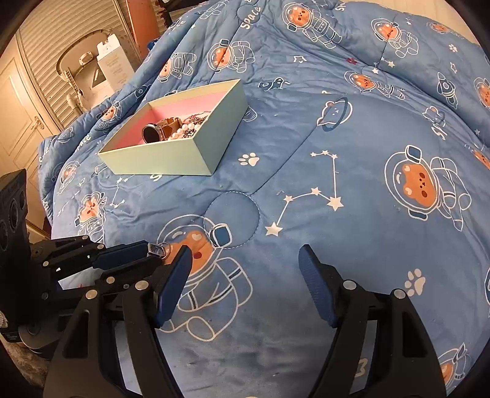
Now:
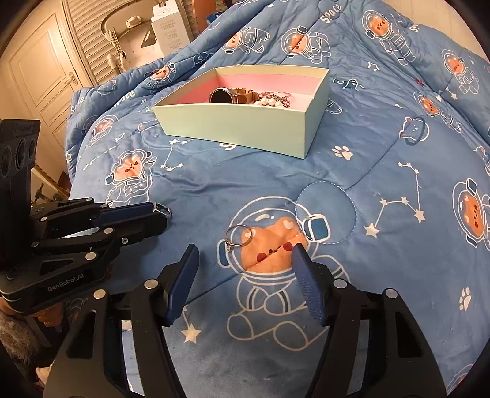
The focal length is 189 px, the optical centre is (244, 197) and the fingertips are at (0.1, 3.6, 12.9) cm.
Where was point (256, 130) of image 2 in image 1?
[169, 161]
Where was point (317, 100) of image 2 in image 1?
[217, 117]
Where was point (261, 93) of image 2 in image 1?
[188, 118]
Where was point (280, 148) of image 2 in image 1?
[191, 170]
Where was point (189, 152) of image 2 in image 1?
[129, 188]
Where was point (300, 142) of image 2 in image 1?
[201, 163]
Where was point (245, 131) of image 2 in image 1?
[162, 163]
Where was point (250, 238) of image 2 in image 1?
[169, 253]
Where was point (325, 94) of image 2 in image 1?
[238, 105]
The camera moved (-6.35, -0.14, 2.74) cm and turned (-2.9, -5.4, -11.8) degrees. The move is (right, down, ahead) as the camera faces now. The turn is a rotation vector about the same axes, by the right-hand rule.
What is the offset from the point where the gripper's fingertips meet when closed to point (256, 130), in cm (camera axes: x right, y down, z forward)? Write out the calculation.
Same point in image 1: (169, 161)
Lens distortion: too large to triangulate
Depth by eye ≈ 16.5 cm
Right of the camera ≈ 1.1 cm
Down from the camera ≈ -6.1 cm
Offset = (right, down, depth) − fingertips = (1.1, -6.1, 16.5) − (0.1, 3.6, 12.9) = (1.0, -9.7, 3.6) cm
Would closing now pinch that exact spot? no
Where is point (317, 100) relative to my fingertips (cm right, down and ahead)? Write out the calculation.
Same point in image 1: (217, 117)
Lens distortion: too large to triangulate
Depth by eye ≈ 15.9 cm
Right of the camera ≈ 7.3 cm
Down from the camera ≈ -9.7 cm
Offset = (right, down, depth) − fingertips = (7.3, -9.7, 15.9) − (0.1, 3.6, 12.9) = (7.2, -13.3, 3.0) cm
Would closing now pinch that exact spot? no
